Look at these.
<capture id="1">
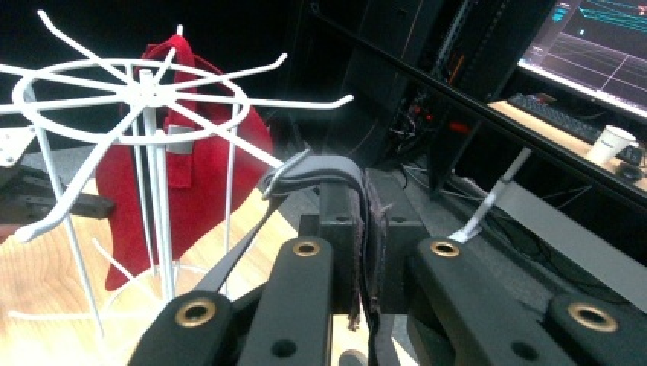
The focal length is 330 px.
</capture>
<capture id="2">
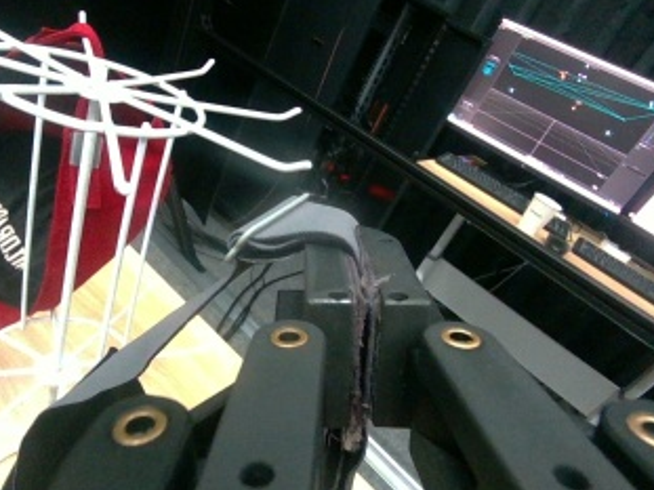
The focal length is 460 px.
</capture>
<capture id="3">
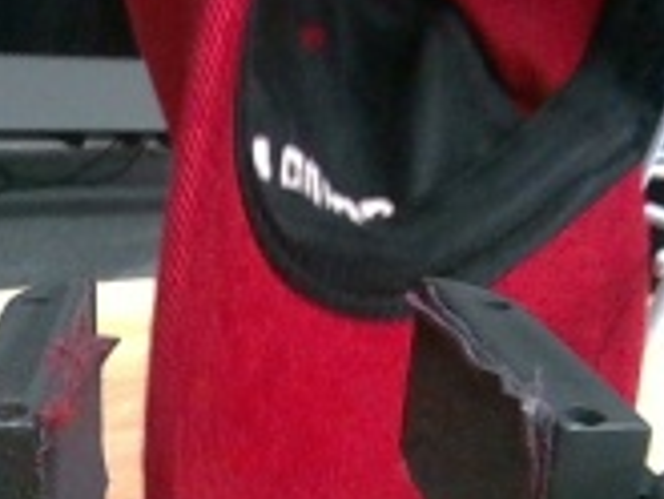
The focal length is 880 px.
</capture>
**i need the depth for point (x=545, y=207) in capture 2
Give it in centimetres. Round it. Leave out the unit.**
119

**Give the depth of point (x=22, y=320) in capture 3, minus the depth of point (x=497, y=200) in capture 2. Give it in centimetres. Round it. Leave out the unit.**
-126

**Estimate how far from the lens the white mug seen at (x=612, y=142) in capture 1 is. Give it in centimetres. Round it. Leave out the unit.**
92

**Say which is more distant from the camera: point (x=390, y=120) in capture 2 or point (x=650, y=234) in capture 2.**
point (x=390, y=120) in capture 2

